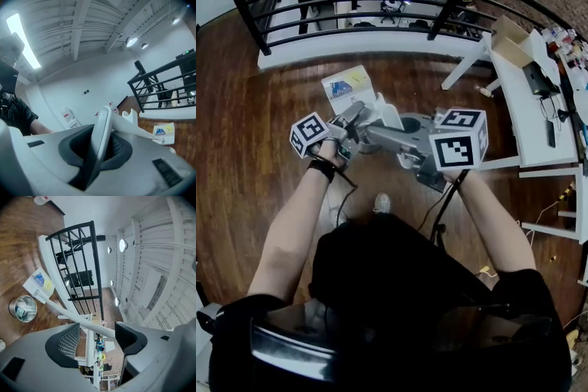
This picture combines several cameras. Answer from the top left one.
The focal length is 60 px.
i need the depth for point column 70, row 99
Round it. 187 centimetres
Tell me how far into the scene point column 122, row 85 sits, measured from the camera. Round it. 278 centimetres
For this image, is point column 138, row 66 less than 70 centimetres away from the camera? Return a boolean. False
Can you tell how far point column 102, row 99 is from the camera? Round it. 231 centimetres
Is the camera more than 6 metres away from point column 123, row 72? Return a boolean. False
